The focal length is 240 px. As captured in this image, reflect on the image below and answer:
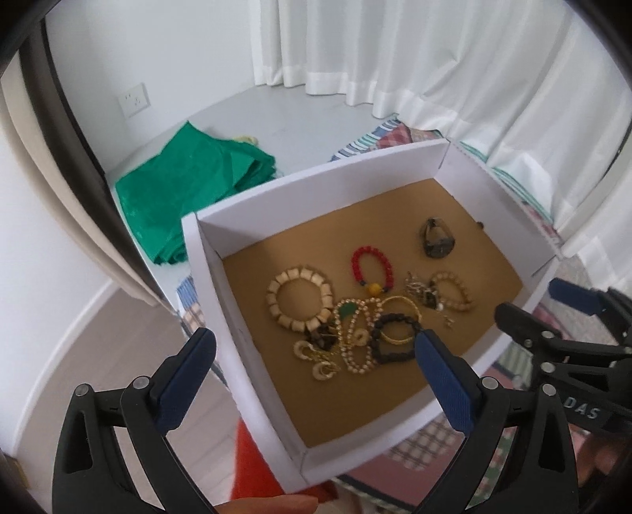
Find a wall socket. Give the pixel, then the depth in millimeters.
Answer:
(134, 101), 450 millimeters

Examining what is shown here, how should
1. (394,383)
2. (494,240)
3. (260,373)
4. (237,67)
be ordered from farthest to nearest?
(237,67), (494,240), (394,383), (260,373)

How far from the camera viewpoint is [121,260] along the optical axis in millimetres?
549

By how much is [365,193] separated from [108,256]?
72.9cm

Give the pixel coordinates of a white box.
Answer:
(215, 277)

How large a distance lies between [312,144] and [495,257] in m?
0.450

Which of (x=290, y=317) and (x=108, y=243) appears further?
(x=108, y=243)

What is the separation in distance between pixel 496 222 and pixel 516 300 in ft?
0.471

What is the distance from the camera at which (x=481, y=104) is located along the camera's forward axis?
38.4 centimetres

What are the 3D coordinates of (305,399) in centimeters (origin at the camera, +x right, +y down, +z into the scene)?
(-0.9, 15.9, 25.0)

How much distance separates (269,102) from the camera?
0.654m

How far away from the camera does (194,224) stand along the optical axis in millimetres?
256

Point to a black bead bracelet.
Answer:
(393,340)

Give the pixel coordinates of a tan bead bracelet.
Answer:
(454, 291)

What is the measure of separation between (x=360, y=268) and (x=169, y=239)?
0.964 feet

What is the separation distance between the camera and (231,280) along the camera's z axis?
325 millimetres

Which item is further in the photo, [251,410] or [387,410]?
[387,410]

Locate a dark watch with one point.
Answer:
(437, 237)

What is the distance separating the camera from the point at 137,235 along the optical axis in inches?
13.62

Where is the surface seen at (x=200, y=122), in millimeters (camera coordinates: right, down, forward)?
(-350, -431, 605)

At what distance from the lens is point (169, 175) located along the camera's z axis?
422mm

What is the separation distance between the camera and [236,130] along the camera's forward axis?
55.8 centimetres

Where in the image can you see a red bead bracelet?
(371, 266)
